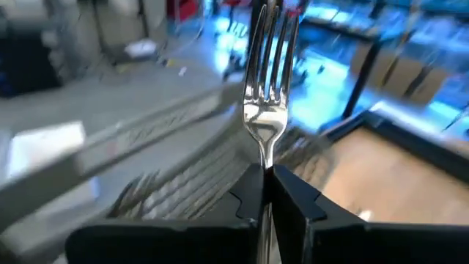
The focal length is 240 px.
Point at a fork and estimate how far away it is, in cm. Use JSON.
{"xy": [264, 105], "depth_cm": 11.6}
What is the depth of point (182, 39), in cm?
354.8
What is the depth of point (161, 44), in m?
3.324
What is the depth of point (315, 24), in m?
1.798
